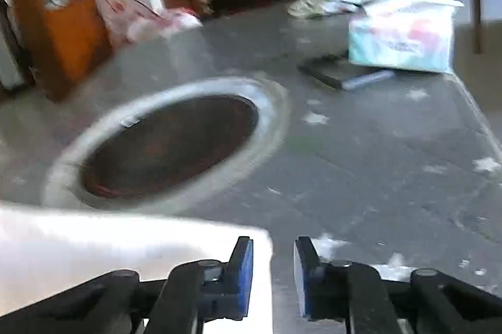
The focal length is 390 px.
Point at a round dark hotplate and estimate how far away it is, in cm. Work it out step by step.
Location: (176, 142)
Edges: (84, 190), (253, 103)
Apparent size = sqrt((253 - 84)**2 + (190 - 103)**2) = 190 px
True size ~ 22.3 cm
Distance from the camera = focal length * true size / apparent size = 390 * 22.3 / 190 = 45.8 cm
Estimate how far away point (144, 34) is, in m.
3.067
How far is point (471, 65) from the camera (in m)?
1.902
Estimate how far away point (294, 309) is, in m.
0.215
